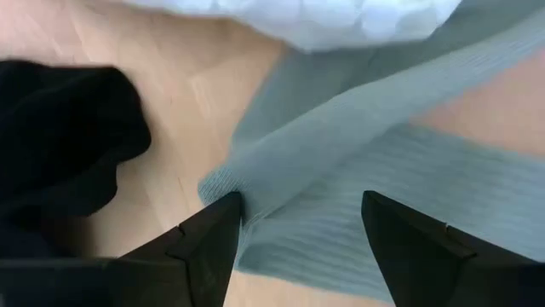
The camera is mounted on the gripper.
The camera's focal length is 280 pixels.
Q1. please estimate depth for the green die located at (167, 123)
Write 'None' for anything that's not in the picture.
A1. None

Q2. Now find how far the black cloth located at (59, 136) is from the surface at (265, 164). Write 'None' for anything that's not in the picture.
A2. 9.8cm.

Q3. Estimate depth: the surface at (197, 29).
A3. 12.8cm.

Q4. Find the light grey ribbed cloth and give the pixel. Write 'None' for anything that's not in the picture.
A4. (341, 170)

